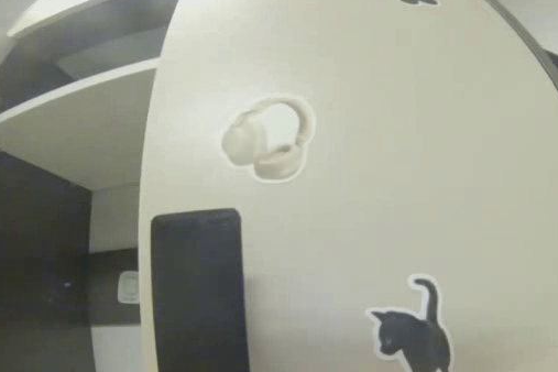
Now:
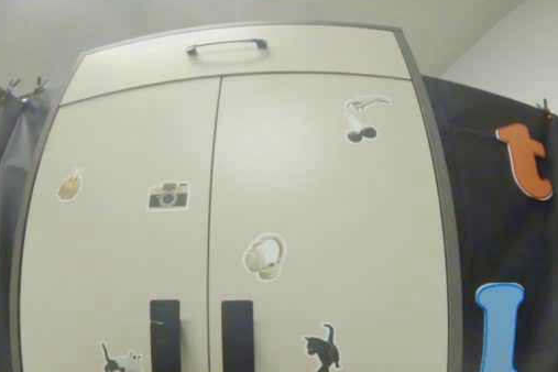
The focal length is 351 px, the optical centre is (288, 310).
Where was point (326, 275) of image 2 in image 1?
[409, 172]
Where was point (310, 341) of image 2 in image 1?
[388, 316]
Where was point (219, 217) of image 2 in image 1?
[178, 82]
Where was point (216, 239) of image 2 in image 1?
[169, 115]
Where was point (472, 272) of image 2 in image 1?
hidden
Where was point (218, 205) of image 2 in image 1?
[178, 66]
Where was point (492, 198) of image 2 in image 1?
hidden
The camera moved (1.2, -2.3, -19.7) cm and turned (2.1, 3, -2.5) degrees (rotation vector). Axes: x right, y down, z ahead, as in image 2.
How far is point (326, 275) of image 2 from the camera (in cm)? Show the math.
Same point in image 1: (409, 172)
Lens distortion: too large to triangulate
Depth by eye: about 33.8 cm
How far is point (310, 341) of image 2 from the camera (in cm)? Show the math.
Same point in image 1: (388, 316)
Lens distortion: small
Corrected for the turn = (388, 316) rotated by (-2.1, -3, 2.5) degrees = (368, 333)
Parallax in x = 368 - 310 = 58 px
Pixels from centre = 368 - 288 = 80 px
Depth = (focal length * move right - pixels from centre * move ahead) / parallax = (351 * 1.2 - 80 * (-19.7)) / 58 = (421.2 - (-1576)) / 58 = 1997.2 / 58 = 34.4 cm
